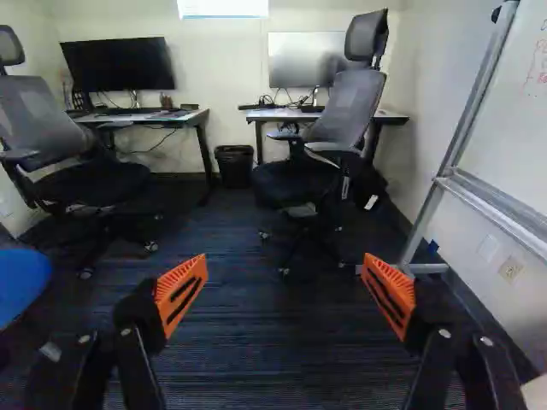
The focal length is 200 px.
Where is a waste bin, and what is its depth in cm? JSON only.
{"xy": [233, 166], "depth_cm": 203.8}
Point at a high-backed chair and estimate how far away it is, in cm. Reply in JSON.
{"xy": [344, 111], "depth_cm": 99.9}
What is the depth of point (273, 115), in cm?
156.1
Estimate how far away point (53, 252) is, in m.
1.37
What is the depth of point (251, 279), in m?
1.21
